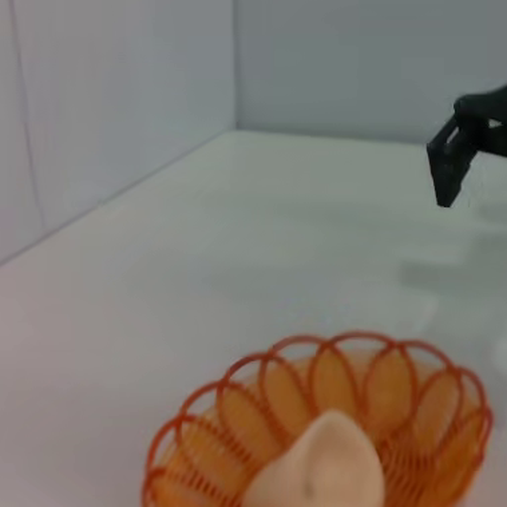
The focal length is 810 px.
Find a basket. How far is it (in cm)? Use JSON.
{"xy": [419, 406], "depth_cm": 41.1}
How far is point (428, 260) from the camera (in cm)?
66.8
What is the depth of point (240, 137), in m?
0.999
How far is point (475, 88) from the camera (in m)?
0.920
